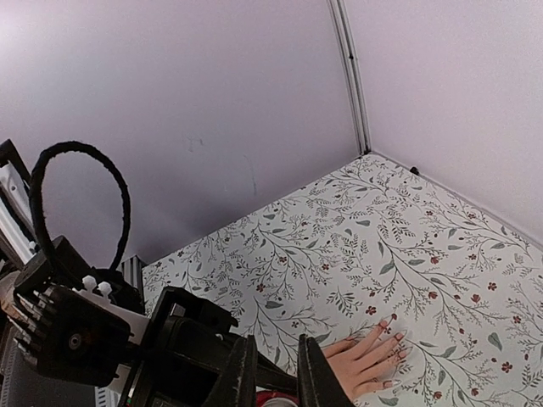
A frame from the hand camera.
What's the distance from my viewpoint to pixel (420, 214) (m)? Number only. 0.546
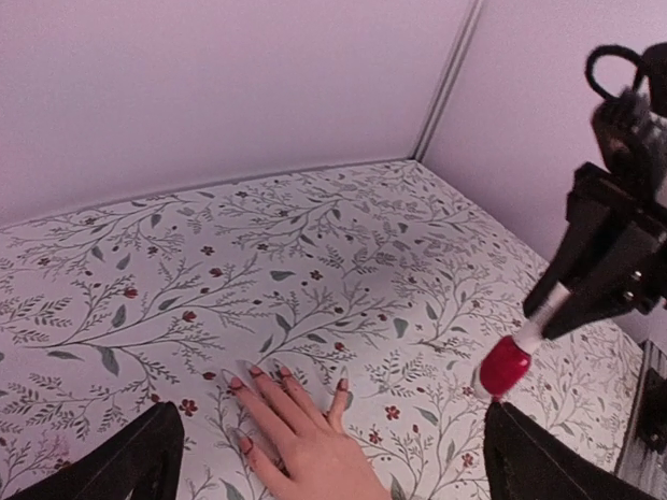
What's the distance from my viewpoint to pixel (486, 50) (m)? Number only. 0.712
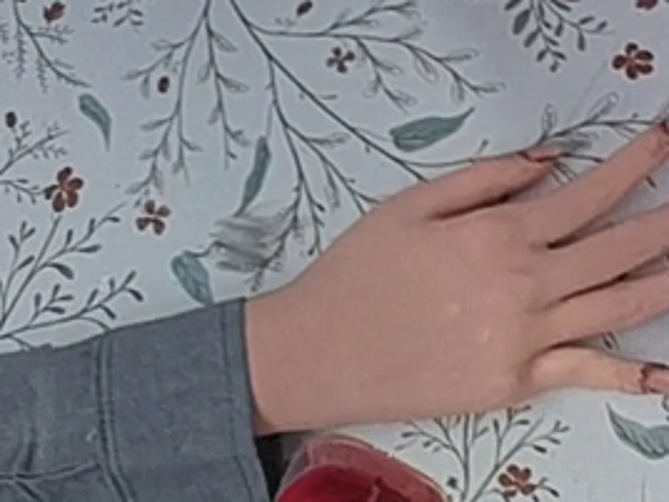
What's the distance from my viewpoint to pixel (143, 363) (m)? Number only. 0.280
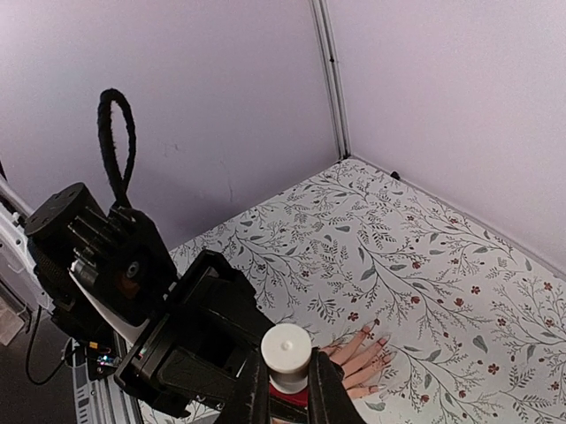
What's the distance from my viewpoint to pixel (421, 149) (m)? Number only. 0.622
